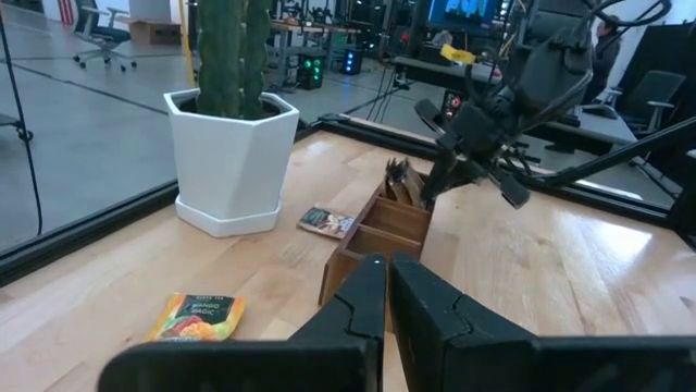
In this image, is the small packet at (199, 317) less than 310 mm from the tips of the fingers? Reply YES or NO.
YES
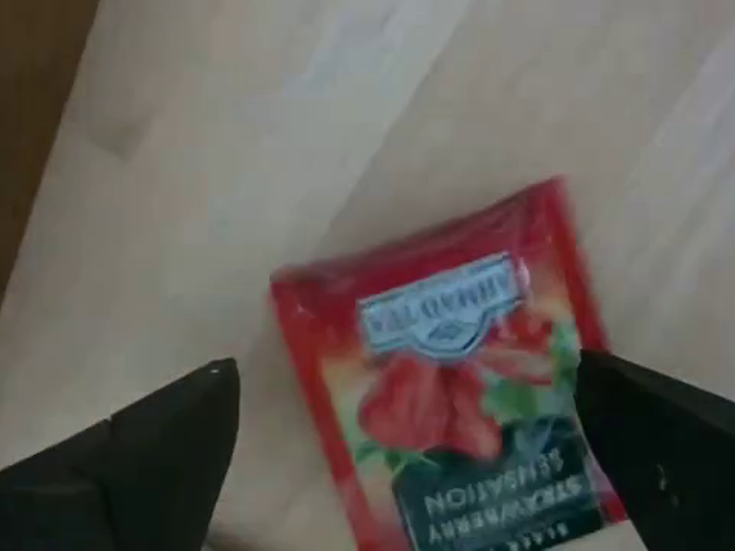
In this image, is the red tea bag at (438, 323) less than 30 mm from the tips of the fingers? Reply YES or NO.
YES
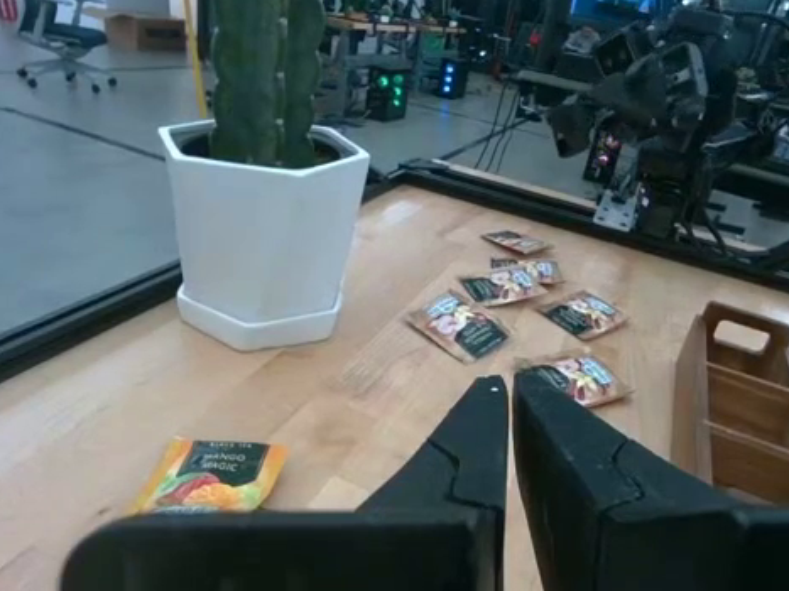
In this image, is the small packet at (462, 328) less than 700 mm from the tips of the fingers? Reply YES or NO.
YES
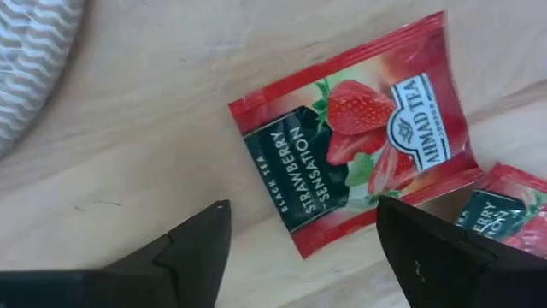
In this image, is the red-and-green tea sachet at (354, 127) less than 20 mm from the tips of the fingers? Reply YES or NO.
NO
